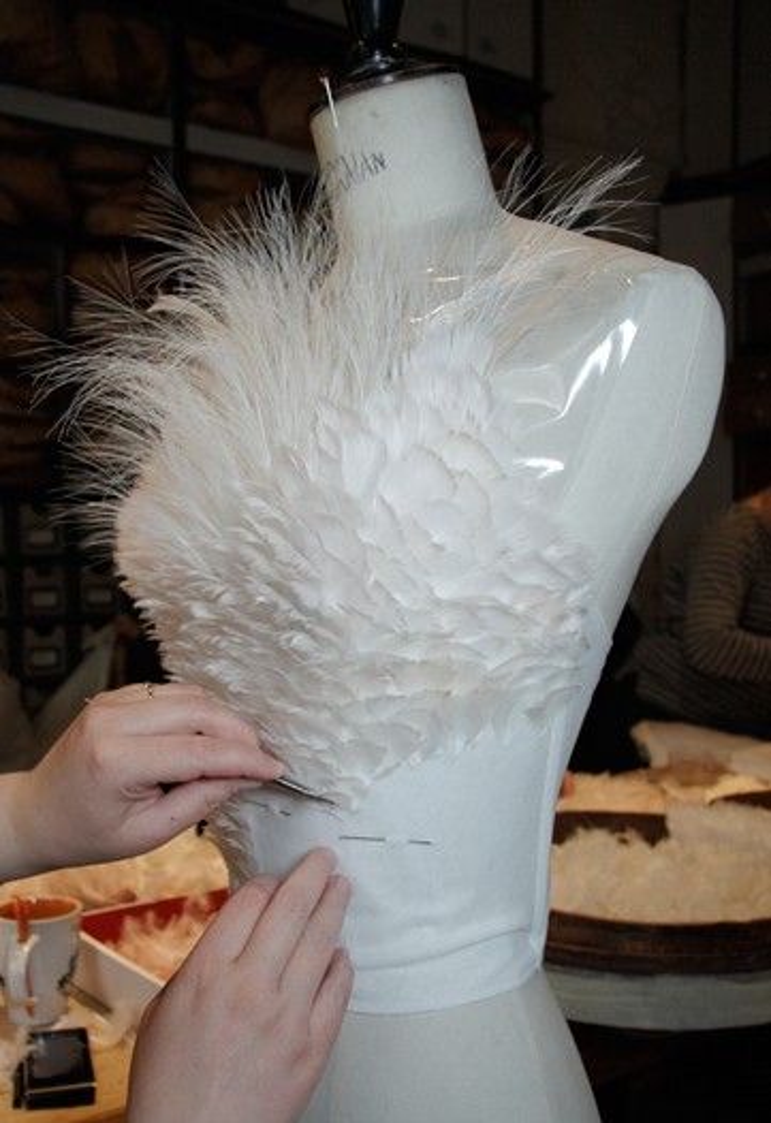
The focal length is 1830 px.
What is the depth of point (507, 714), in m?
1.28
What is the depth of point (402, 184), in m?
1.41
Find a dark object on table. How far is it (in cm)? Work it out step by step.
Pixel: (54, 1070)
Edge pixels: (24, 1109), (86, 1032)
Size in the image = sqrt((86 - 24)**2 + (1109 - 1032)**2) = 99 px
Actual size ~ 8.5 cm
Distance from the camera = focal length * actual size / size in the image = 1830 * 8.5 / 99 = 157.1 cm
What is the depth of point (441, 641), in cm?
125.0
